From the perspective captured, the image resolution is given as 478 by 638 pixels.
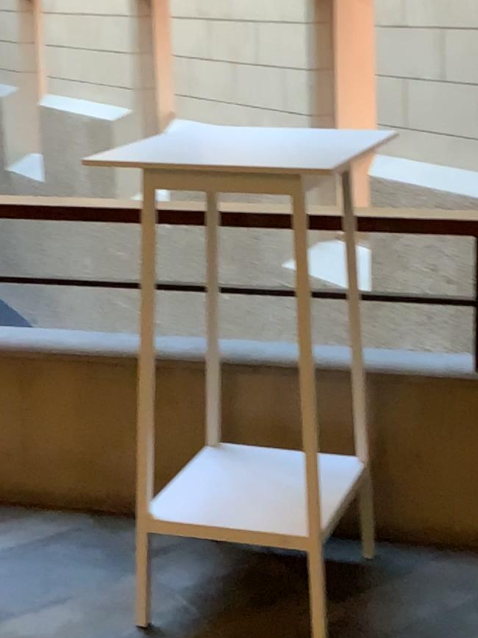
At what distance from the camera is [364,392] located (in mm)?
3343

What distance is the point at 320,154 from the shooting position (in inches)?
109

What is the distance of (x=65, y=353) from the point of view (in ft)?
11.9

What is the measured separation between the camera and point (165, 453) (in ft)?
11.2

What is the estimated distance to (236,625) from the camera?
2.98m

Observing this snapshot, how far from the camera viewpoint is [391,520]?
340cm

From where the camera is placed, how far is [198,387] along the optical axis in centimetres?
347

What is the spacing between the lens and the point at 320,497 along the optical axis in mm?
2905

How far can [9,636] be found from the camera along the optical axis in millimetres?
3016
